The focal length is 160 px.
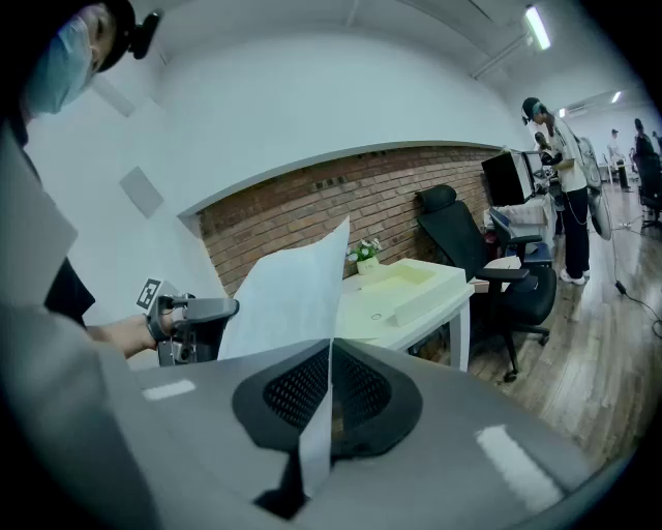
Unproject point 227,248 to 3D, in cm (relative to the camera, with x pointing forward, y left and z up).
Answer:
(77.4, 59.3, 8.1)

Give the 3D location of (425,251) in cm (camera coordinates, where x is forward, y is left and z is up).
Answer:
(103.1, -66.5, 9.0)

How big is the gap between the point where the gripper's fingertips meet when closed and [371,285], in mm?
591

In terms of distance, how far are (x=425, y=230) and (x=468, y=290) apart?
56.7cm

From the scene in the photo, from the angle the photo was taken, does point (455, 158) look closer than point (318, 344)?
No

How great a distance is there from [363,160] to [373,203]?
0.288 metres

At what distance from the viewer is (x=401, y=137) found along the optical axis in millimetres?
770

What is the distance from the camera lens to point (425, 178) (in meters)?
0.992

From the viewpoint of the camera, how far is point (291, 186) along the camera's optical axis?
81.5 cm

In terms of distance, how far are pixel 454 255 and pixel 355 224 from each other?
626 mm

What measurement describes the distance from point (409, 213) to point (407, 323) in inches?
33.90

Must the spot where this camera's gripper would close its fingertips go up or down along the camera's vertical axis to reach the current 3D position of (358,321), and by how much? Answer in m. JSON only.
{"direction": "down", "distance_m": 0.126}

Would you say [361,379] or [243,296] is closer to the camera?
[361,379]

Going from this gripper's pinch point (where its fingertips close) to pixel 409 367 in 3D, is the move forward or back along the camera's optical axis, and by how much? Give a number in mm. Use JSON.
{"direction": "back", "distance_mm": 42}

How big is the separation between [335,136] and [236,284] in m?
0.974

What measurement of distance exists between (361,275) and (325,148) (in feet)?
2.307

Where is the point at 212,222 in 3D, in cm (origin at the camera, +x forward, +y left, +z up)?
(74.1, 68.3, 23.4)

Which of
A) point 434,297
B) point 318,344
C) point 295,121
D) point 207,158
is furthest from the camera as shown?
point 295,121

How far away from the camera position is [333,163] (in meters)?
0.847

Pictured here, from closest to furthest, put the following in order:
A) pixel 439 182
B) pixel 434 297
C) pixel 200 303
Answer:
pixel 200 303, pixel 434 297, pixel 439 182

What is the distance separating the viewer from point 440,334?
90.6 cm

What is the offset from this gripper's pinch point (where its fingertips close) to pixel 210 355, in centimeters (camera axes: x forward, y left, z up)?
(8.7, 19.3, -9.7)

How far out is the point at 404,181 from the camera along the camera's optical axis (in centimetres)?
95.7

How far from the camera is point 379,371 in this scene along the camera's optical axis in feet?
0.209

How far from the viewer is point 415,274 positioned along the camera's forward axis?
0.525 metres

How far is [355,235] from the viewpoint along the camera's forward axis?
0.916 m

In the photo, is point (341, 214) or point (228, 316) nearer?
point (228, 316)
